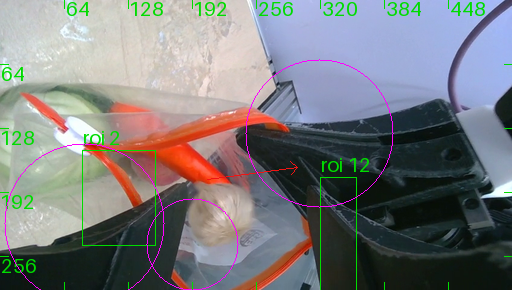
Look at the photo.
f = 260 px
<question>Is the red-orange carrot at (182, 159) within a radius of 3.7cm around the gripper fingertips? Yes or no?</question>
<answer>no</answer>
